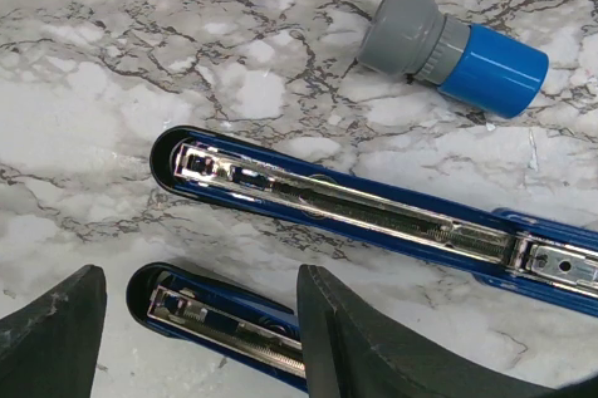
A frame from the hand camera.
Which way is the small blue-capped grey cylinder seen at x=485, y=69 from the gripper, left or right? right
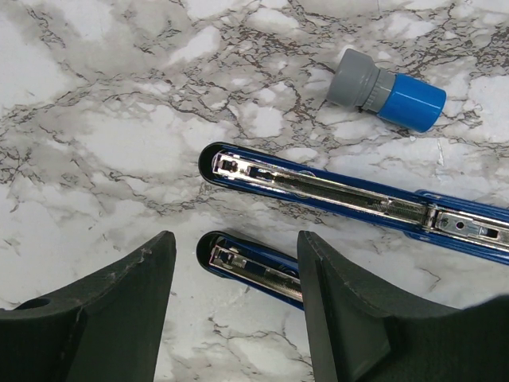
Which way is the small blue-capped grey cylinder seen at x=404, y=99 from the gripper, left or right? right
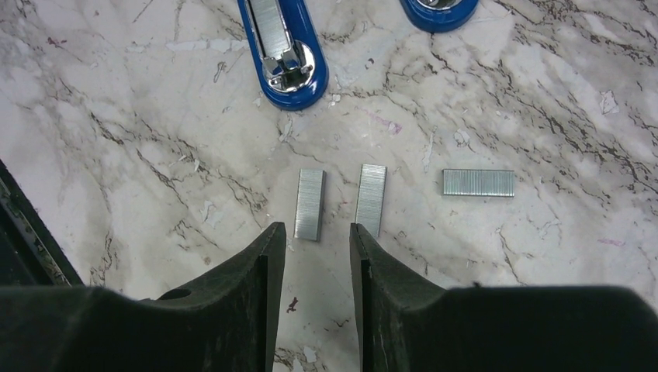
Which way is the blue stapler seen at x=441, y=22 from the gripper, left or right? right
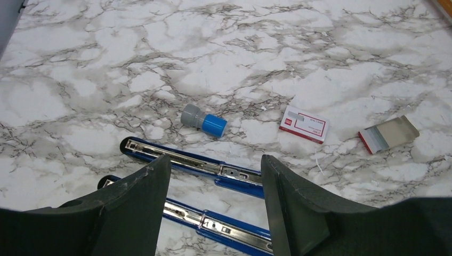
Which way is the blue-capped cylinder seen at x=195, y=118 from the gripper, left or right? left
